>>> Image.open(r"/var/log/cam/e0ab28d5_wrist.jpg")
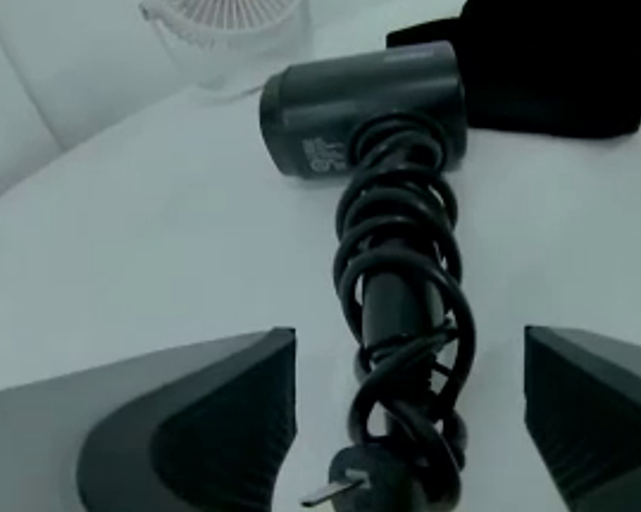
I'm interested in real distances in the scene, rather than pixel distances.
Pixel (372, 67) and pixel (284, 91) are 5.4 cm apart.
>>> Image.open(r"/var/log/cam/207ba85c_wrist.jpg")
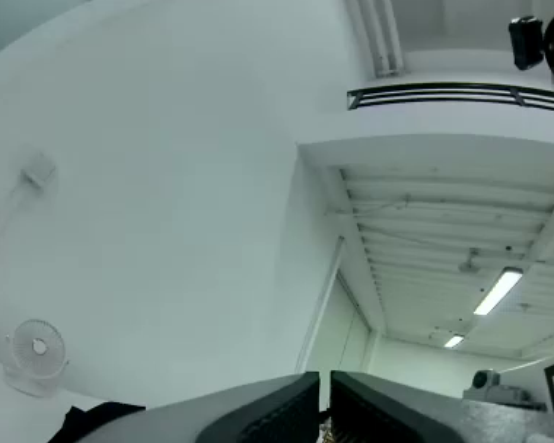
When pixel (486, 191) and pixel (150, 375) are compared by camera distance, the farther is pixel (486, 191).
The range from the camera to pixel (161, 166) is 86.4 cm.
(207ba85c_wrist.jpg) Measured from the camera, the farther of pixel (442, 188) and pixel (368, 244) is pixel (368, 244).
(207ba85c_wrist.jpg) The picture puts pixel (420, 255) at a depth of 219.7 cm.
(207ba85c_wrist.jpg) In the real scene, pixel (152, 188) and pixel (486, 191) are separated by 216.3 cm, point to point.
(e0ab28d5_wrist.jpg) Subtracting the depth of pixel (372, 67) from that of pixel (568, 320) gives -4.0 cm.
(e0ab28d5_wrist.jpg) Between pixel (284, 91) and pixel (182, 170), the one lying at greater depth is pixel (182, 170).
